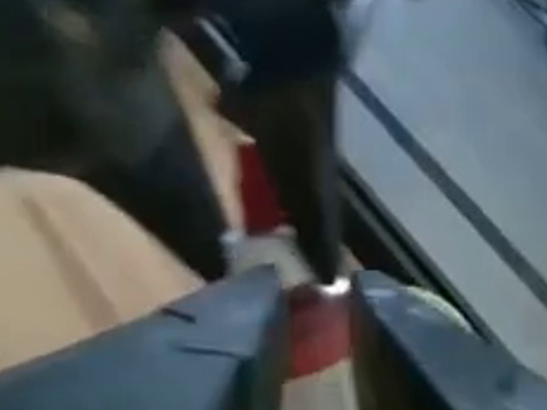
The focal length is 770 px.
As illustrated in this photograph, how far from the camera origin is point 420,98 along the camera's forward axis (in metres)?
2.19

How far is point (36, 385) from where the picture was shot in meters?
0.06

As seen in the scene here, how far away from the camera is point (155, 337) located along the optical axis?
7.7 centimetres

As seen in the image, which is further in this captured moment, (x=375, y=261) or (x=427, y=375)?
(x=375, y=261)

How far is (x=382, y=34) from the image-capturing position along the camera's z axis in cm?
235.3

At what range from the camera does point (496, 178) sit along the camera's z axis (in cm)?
206.1

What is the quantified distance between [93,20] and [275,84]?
5.8 cm

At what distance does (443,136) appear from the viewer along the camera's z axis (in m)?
2.10

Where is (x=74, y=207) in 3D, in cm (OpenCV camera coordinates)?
(-8.8, 0.1, 33.6)

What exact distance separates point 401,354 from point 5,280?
24.8 cm

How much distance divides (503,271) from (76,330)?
1.64 meters

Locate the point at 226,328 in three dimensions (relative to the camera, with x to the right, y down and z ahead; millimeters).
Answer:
(-5, 13, 85)

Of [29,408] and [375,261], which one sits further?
[375,261]

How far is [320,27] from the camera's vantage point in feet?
0.53

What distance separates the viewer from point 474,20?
2.68m

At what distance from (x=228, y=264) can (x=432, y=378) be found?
148 mm

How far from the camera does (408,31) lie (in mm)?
2425

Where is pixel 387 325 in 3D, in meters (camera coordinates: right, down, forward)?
(0.013, 0.013, 0.086)
